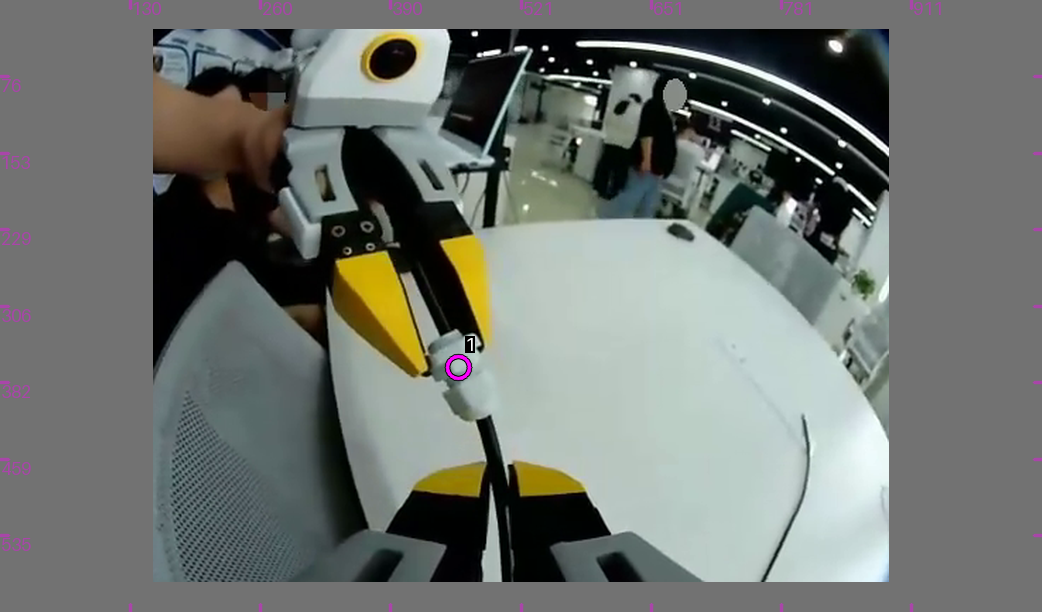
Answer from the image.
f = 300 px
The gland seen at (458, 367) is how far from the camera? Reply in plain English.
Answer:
Around 4.1 inches.
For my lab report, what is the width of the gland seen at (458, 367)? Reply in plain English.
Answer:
Around 0.7 inches, I'd say.
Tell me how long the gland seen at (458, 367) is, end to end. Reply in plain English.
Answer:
I'd guess 1.3 inches.
